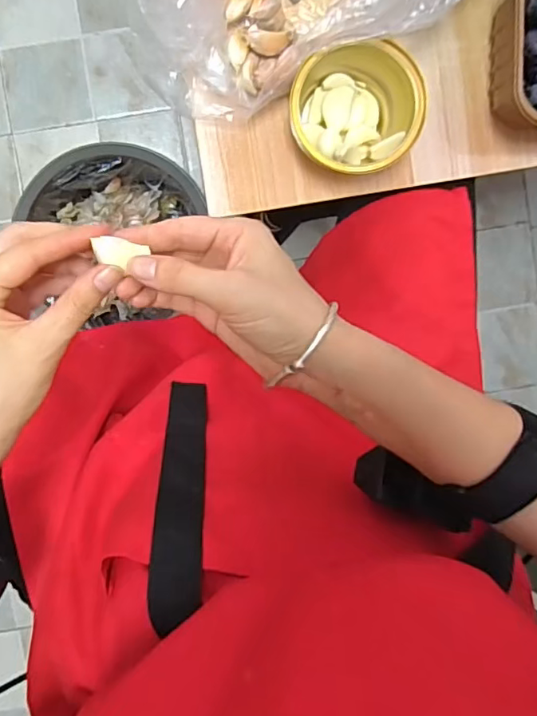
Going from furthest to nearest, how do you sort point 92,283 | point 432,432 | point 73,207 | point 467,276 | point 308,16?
point 73,207 > point 467,276 > point 308,16 > point 432,432 > point 92,283

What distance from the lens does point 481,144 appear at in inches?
17.99

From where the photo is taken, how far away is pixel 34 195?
0.642 meters

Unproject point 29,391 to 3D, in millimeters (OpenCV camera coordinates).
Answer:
(-117, 16, 255)

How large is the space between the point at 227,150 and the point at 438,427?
270 millimetres

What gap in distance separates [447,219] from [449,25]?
0.159 meters

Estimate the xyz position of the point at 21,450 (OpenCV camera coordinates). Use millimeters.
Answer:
(-214, 78, 458)

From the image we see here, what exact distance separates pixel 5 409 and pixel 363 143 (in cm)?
32.2

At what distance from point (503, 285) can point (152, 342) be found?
71.9cm

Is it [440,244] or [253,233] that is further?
[440,244]

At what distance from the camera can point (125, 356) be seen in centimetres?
58.9

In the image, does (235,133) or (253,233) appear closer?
(253,233)

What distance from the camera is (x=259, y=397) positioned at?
1.513 feet

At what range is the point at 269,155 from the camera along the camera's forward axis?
1.407 ft

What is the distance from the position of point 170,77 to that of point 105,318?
0.419 meters

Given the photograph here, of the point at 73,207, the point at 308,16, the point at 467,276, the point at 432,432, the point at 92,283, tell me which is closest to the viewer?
the point at 92,283

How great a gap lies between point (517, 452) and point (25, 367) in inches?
9.46

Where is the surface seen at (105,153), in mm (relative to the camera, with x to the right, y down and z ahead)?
(-211, -266, 648)

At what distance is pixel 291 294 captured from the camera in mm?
261

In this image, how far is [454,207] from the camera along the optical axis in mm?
463

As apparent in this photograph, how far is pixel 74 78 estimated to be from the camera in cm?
85.5

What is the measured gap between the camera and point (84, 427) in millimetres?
474

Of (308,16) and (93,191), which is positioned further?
(93,191)
